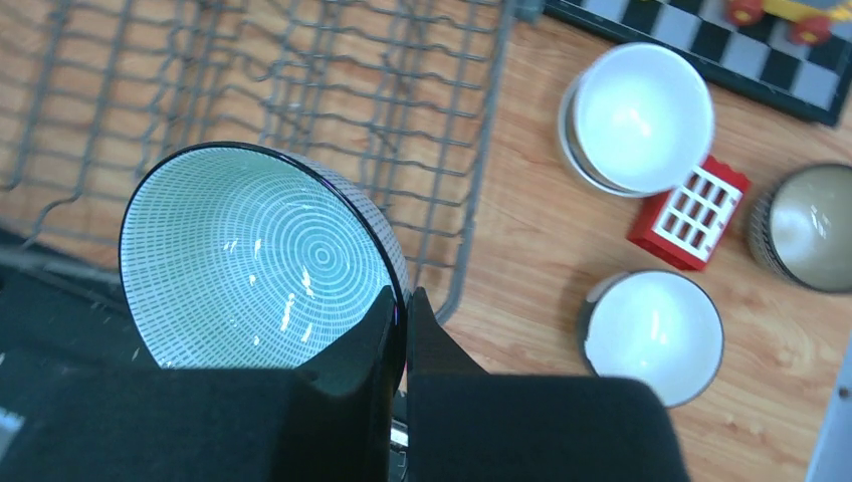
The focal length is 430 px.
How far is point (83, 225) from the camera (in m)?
0.403
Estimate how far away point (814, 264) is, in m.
0.367
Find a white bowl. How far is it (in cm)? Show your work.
Pixel: (652, 321)
Edges: (586, 301), (721, 361)
Size in pixels = √((721 − 586)² + (361 − 301)²) = 148 px
Real size ≈ 11.7 cm
Depth = focal length × real size / size in pixels = 430 × 11.7 / 148 = 34.0 cm
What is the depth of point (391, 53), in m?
0.419
